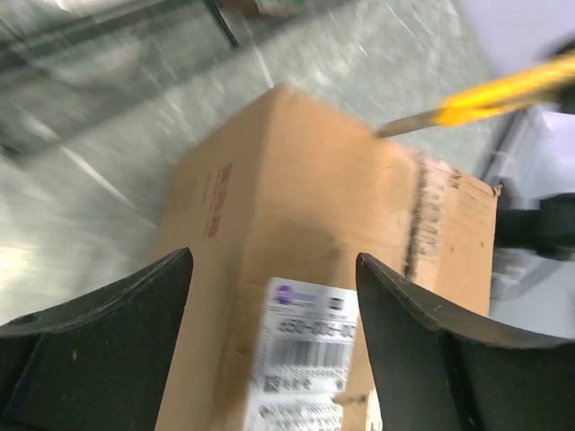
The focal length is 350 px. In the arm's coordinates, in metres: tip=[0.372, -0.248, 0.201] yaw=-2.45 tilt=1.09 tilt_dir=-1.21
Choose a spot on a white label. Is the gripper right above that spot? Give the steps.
White label: pixel (310, 319)
Where the gripper would land: (272, 259)
Error right in the image ≈ 0.020 m
Error up in the image ≈ -0.027 m
Image right, in the arm's axes = (cos(yaw), sin(yaw)) = (cos(-2.45), sin(-2.45)) = (-0.770, -0.638)
Image up, in the arm's axes = (-sin(yaw), cos(yaw)) = (0.638, -0.770)
Move = error right × image right + error up × image up = 0.020 × (-0.770, -0.638) + (-0.027) × (0.638, -0.770) = (-0.033, 0.008) m
New position = tip + move = (0.372, -0.248) + (-0.033, 0.008) = (0.339, -0.240) m
Distance to move = √((-0.033)² + 0.008²) = 0.034 m
Lined up (within 0.02 m)? 0.034 ≥ 0.02, so no
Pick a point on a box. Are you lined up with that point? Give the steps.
Box: pixel (292, 190)
Where the gripper would land: (272, 259)
Error right in the image ≈ 0.008 m
Error up in the image ≈ 0.030 m
Image right, in the arm's axes = (cos(yaw), sin(yaw)) = (cos(-2.45), sin(-2.45)) = (-0.770, -0.638)
Image up, in the arm's axes = (-sin(yaw), cos(yaw)) = (0.638, -0.770)
Move = error right × image right + error up × image up = 0.008 × (-0.770, -0.638) + 0.030 × (0.638, -0.770) = (0.013, -0.028) m
New position = tip + move = (0.372, -0.248) + (0.013, -0.028) = (0.385, -0.276) m
Distance to move = √(0.013² + (-0.028)²) = 0.031 m
Lined up (within 0.02 m)? 0.031 ≥ 0.02, so no
